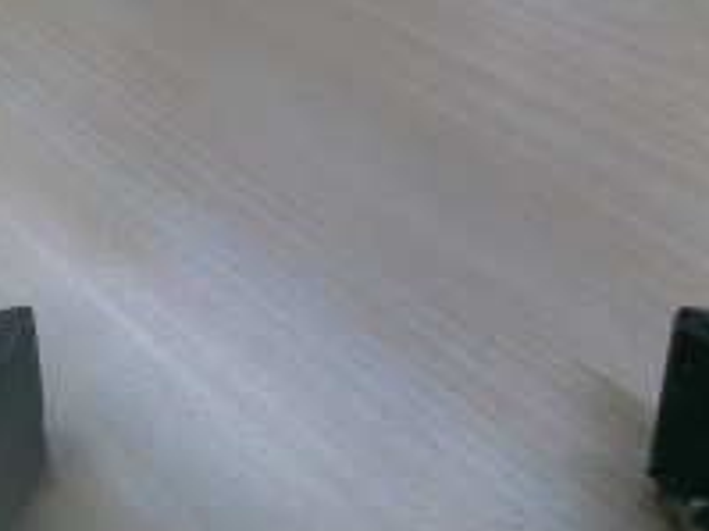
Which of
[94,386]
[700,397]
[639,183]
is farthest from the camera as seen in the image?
[639,183]

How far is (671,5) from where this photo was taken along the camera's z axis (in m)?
0.16

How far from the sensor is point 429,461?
104 millimetres

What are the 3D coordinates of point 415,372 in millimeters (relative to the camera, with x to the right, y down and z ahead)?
(8, 15, 111)

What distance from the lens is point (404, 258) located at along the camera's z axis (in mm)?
121

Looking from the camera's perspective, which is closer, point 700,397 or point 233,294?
point 700,397

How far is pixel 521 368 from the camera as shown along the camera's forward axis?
0.11 metres

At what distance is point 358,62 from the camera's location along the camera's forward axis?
142mm

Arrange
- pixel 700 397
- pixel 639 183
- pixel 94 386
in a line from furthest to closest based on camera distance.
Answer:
pixel 639 183
pixel 94 386
pixel 700 397

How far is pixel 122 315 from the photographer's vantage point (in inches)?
4.41

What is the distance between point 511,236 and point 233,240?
0.04m

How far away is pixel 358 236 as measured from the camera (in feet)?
0.40

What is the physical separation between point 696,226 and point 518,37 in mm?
48

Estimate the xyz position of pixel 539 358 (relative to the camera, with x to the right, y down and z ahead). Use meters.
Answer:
(0.026, 0.013, 0.114)

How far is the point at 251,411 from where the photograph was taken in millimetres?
106

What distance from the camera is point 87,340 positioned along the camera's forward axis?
4.31 inches

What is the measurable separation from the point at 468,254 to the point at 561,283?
0.57 inches

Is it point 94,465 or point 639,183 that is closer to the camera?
point 94,465

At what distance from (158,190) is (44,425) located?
1.67 inches

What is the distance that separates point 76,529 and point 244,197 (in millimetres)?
57

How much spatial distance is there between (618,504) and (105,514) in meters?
0.07

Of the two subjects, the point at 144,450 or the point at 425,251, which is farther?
the point at 425,251

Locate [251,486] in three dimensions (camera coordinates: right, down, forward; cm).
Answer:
(-1.4, 2.9, 10.0)
